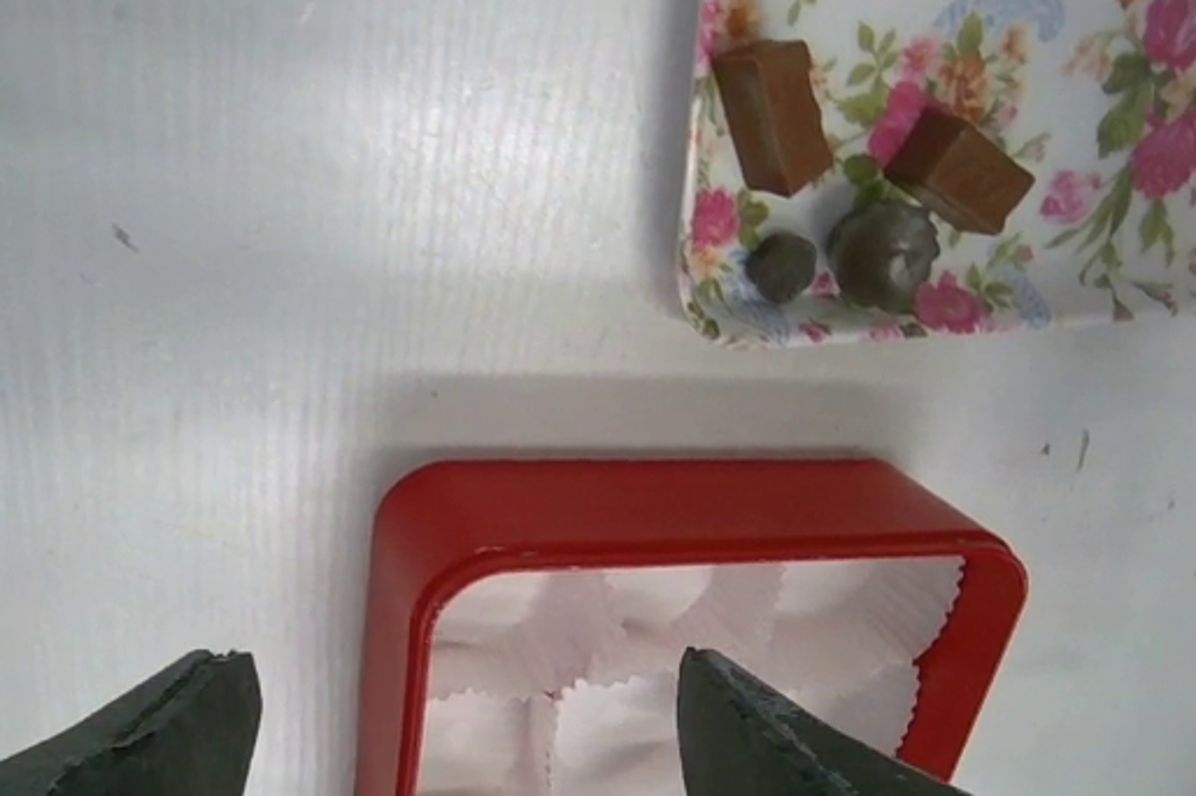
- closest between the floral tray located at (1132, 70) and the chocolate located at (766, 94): the chocolate
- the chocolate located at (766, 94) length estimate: 4 centimeters
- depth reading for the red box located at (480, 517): 26 centimeters
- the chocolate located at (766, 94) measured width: 2 centimeters
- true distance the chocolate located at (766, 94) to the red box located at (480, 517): 12 centimeters
